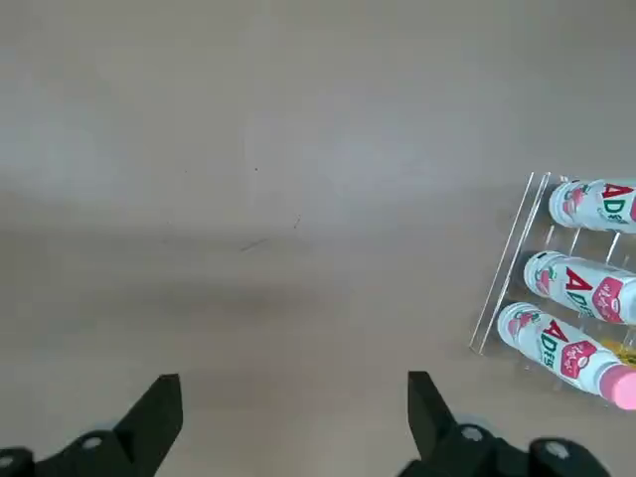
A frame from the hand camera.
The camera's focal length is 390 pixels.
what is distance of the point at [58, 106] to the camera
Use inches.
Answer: Somewhere near 21.7 inches.
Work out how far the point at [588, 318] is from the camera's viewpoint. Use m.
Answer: That's 0.585 meters.
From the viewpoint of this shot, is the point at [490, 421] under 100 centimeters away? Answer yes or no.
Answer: yes
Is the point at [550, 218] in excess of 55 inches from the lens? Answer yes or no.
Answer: no
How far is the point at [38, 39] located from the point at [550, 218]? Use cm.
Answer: Around 78.7 centimeters, point to point.
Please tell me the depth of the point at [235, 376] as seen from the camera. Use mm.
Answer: Its depth is about 600 millimeters.
